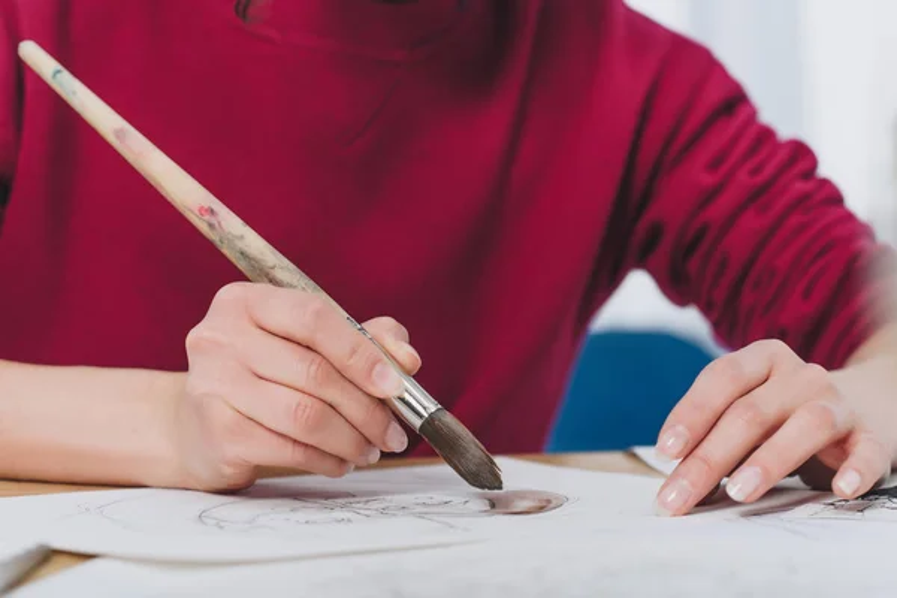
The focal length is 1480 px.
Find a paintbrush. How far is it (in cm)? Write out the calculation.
Pixel: (260, 260)
Opposite edges: (23, 45), (498, 480)
Apparent size = √((498 - 23)² + (480 - 45)²) = 644 px
Physical size ≈ 28.0 cm
Distance = focal length × physical size / apparent size = 1480 × 28.0 / 644 = 64.3 cm
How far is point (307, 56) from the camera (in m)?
0.870
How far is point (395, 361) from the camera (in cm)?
62.7
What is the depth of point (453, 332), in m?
0.929
